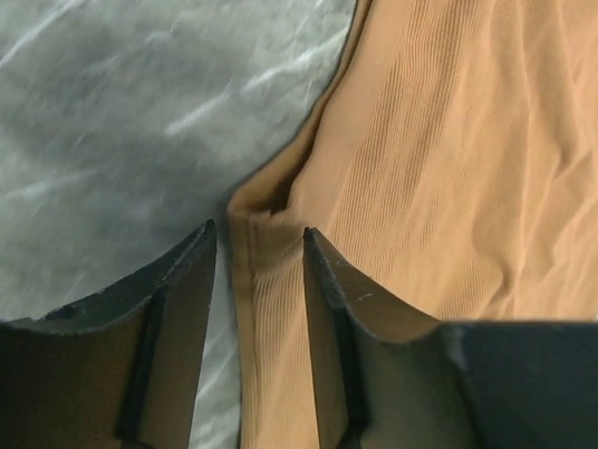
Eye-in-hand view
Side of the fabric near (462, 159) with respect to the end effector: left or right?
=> right
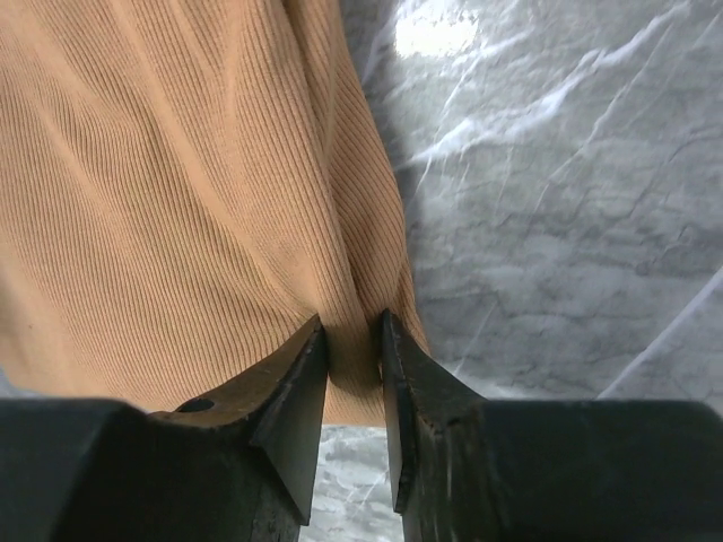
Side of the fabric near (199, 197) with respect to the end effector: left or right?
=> left
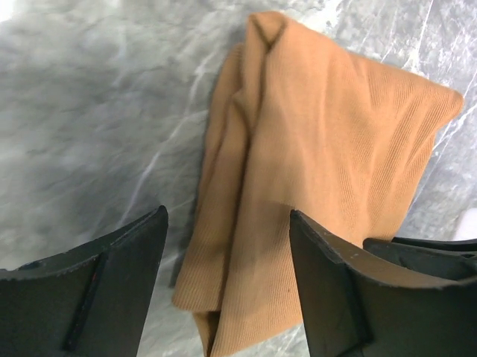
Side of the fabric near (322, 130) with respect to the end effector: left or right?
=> right
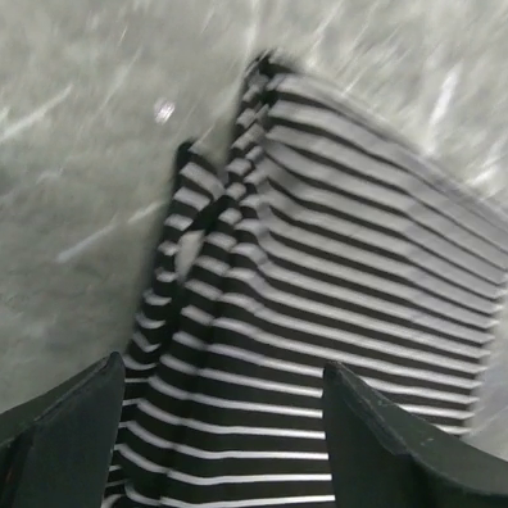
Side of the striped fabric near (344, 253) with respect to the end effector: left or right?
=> right
